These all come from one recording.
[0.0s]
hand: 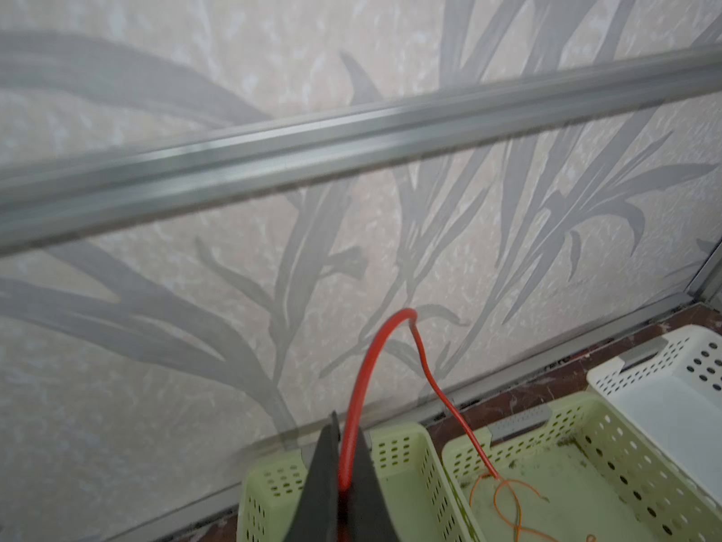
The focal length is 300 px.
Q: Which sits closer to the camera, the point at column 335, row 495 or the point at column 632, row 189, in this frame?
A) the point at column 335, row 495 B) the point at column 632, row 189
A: A)
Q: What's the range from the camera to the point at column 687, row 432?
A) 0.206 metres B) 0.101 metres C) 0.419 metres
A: C)
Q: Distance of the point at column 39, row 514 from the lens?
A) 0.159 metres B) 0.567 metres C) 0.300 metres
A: C)
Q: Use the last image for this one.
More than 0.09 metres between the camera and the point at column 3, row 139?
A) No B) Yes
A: B)
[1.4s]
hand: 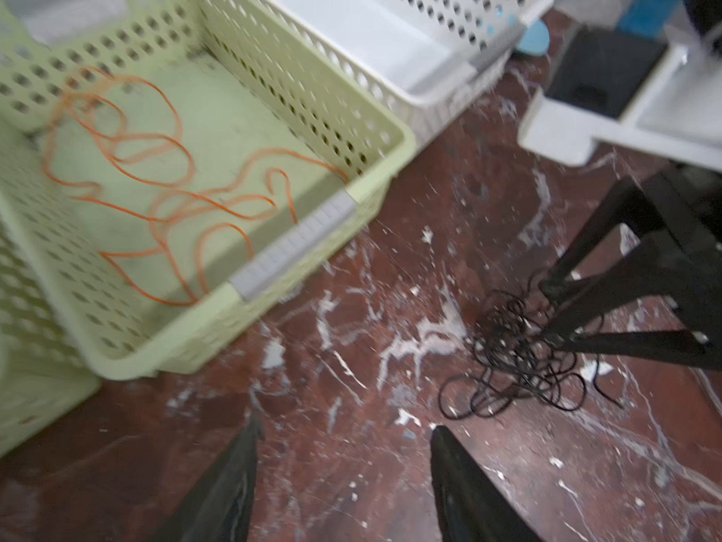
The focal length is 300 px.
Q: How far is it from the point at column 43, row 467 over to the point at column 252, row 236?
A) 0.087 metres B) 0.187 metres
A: B)
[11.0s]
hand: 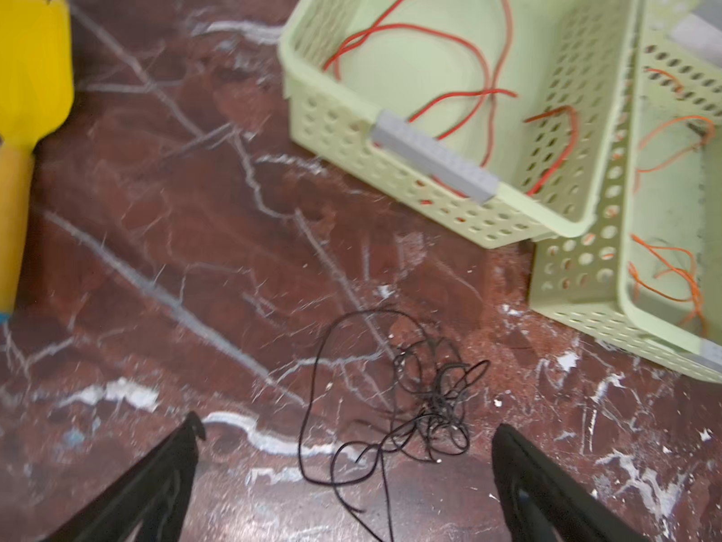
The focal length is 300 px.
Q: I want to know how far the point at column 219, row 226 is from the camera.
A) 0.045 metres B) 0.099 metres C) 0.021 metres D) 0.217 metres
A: D)
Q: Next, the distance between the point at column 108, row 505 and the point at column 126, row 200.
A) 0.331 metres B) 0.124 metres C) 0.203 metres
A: C)
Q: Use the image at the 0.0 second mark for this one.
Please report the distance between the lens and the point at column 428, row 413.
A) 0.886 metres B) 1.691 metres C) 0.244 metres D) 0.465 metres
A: D)
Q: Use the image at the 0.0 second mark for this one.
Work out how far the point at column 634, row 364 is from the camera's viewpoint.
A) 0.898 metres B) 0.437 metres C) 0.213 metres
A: B)
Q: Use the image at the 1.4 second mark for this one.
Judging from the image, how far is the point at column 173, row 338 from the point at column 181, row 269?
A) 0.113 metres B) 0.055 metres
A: A)
